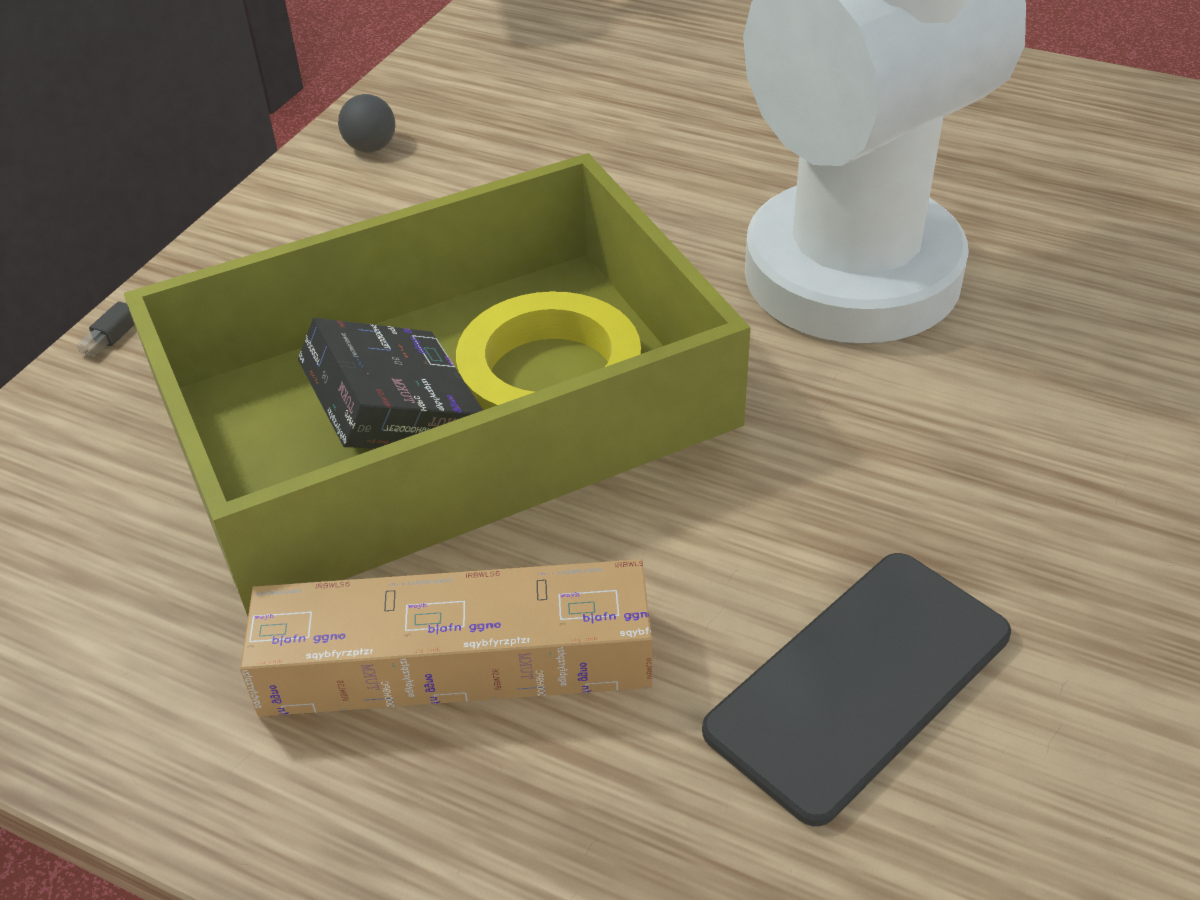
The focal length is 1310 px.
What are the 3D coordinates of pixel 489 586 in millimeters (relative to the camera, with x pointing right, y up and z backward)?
(-54, -67, -640)

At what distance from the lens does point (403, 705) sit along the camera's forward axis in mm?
640

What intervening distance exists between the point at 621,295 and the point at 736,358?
149 millimetres

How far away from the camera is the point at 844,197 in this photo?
780 mm

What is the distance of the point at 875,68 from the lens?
68.1cm

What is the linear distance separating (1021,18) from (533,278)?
1.107ft

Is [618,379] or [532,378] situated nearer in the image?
[618,379]

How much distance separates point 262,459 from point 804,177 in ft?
1.198

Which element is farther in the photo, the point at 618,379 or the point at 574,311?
the point at 574,311

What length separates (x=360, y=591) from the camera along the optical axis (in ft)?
2.102

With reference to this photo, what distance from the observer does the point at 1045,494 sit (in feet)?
2.384

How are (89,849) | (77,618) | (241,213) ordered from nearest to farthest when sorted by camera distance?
(89,849), (77,618), (241,213)

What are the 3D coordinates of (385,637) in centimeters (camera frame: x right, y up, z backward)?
(-10.1, -8.9, -62.1)

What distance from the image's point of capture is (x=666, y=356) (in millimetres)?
704

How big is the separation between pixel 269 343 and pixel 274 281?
0.045 metres

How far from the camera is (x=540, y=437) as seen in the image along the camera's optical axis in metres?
0.698

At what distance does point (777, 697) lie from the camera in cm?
62.8
